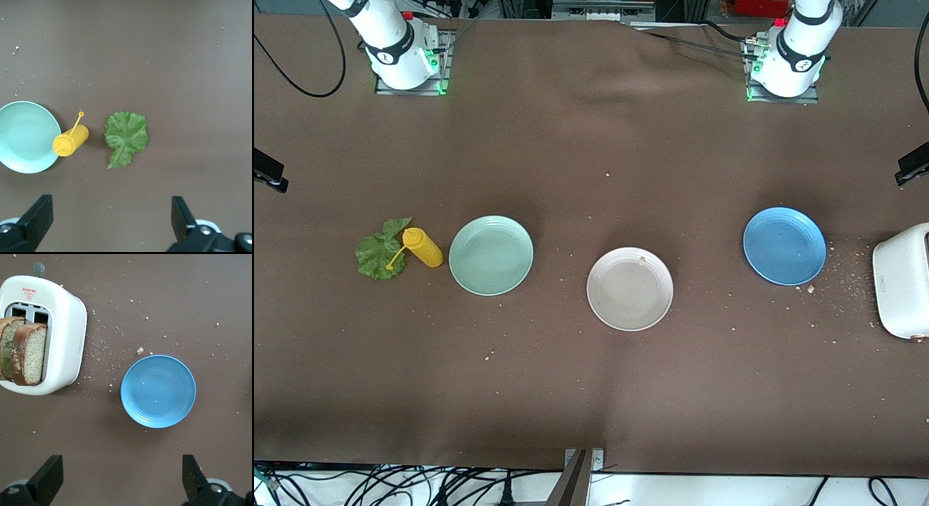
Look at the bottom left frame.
the white toaster seen at [63, 333] side relative to gripper (left/right): Left
tool tip to the blue plate seen at [158, 390] along axis: 39.0 cm
the white toaster seen at [63, 333] forward offset from the gripper tips along the tool axis: 23.2 cm
finger alignment to the blue plate seen at [158, 390]: 6.9 cm to the right, then 0.5 cm up
